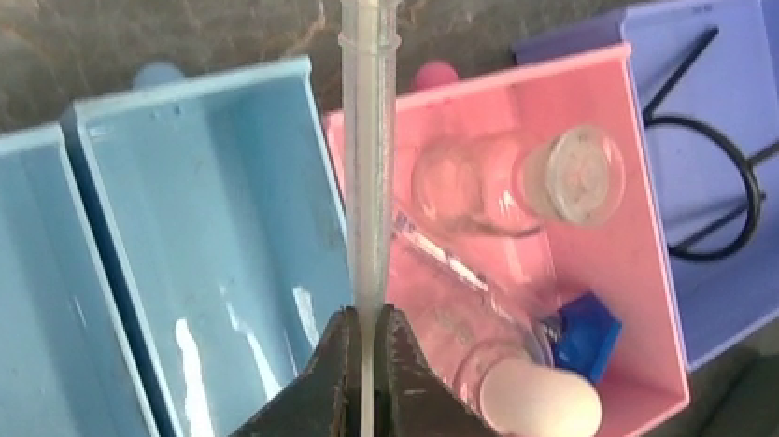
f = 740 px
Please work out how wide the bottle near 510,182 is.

About 4.3 centimetres.

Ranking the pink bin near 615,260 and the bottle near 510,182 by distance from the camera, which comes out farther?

That would be the pink bin.

